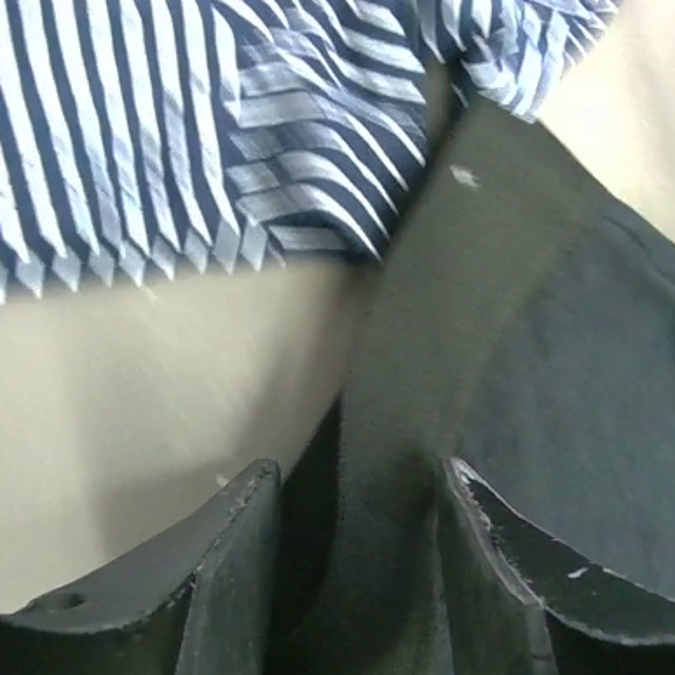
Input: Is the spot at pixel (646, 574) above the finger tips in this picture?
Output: no
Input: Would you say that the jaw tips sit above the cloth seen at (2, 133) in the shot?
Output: no
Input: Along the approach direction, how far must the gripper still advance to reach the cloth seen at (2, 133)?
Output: 3.7 cm
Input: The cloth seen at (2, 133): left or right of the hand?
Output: left
